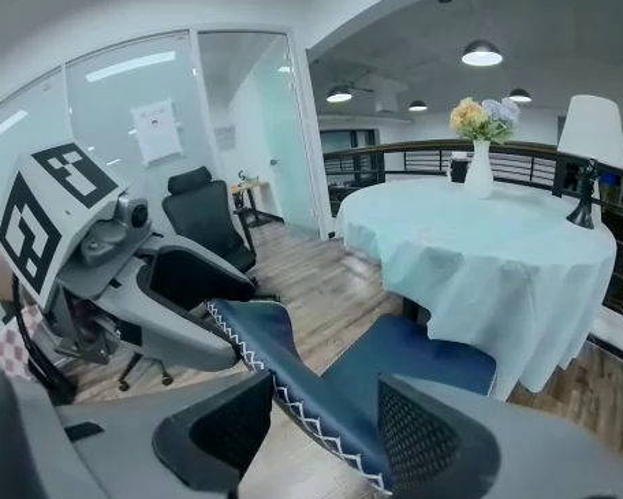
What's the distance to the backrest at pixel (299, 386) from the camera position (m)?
~0.091 m
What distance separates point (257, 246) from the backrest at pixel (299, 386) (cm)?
~281.3 cm
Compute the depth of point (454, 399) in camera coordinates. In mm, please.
~53 mm
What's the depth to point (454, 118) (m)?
~0.534 m
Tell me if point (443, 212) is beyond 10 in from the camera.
yes
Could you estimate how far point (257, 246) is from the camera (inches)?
~110.4 in
